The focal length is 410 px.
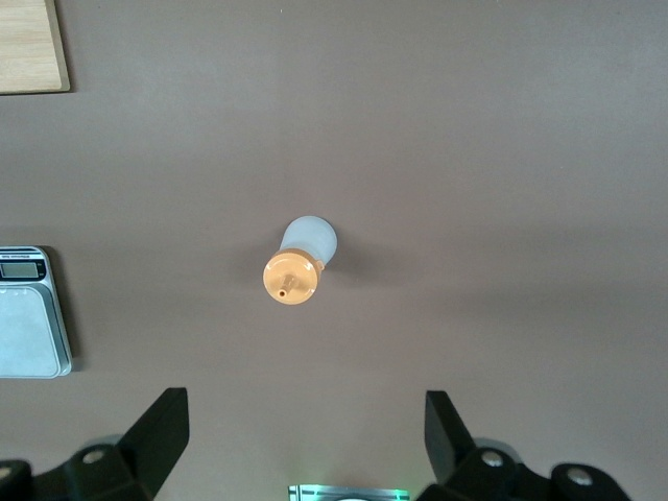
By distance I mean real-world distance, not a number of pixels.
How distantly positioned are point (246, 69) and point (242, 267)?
0.834 feet

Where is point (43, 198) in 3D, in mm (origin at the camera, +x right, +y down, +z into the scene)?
(-407, -74, 555)

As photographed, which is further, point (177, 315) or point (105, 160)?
point (177, 315)

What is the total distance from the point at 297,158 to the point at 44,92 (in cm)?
33.8

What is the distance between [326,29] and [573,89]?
0.972 ft

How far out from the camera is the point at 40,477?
0.347 ft

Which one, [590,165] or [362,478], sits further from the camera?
[362,478]

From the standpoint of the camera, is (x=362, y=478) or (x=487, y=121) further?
(x=362, y=478)

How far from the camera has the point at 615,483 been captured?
0.303ft

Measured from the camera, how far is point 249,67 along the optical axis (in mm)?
487

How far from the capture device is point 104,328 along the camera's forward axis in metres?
0.602

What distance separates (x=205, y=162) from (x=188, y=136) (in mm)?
38

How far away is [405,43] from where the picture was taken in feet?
1.530

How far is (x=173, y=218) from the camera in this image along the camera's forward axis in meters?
0.548

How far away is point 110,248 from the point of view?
567 millimetres

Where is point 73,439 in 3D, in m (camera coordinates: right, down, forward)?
(-0.437, 0.312, 0.664)

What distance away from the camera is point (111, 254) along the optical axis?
0.569 metres
